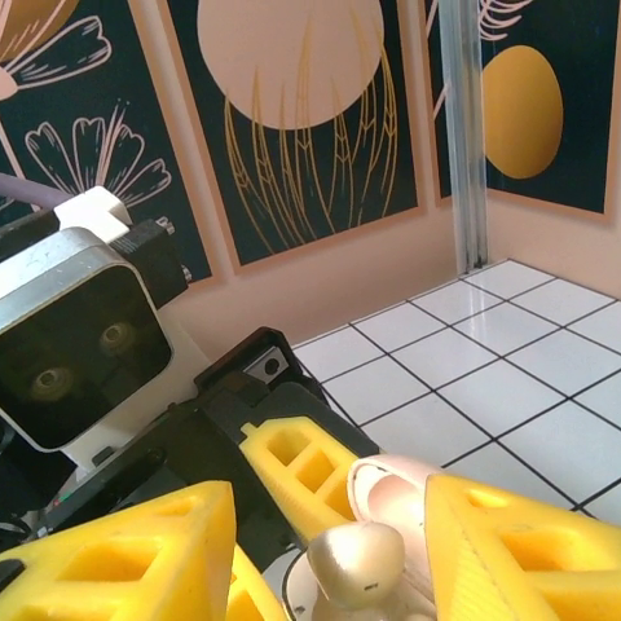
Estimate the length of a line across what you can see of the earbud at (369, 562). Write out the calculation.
Real size ≈ 1.8 cm
Edge pixels: (314, 574), (404, 556)
Size in pixels = √((404 - 314)² + (574 - 556)²) = 92 px
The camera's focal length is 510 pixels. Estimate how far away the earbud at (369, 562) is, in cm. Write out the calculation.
Distance from the camera = focal length · real size / size in pixels = 510 · 1.8 / 92 = 10.0 cm
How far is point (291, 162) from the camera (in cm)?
71.9
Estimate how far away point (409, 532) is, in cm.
10.2
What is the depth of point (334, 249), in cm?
79.3
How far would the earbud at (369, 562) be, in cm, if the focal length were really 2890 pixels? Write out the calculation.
Distance from the camera = focal length · real size / size in pixels = 2890 · 1.8 / 92 = 56.5 cm
